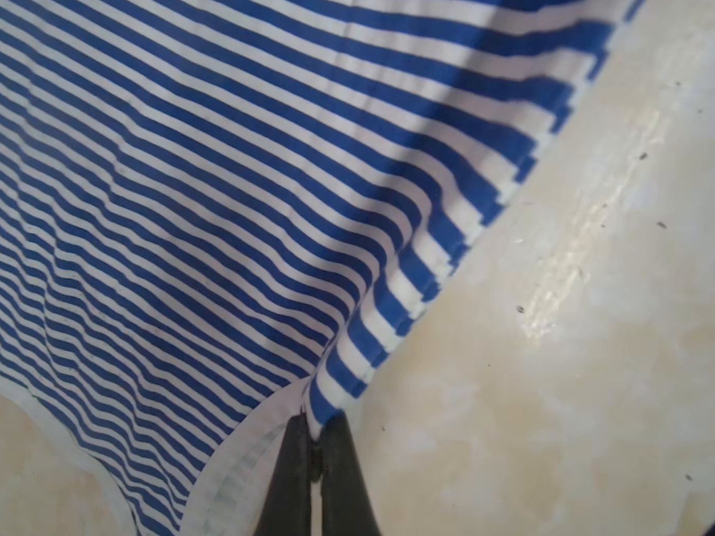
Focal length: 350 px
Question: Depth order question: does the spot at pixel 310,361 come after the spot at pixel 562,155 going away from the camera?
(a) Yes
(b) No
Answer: a

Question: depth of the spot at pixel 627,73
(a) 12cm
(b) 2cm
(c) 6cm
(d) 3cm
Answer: a

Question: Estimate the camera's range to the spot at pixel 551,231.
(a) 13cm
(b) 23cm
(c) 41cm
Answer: a

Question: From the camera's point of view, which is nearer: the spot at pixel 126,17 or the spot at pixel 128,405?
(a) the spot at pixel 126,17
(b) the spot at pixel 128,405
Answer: a

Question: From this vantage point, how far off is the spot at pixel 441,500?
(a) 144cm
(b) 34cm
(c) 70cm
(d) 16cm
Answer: d

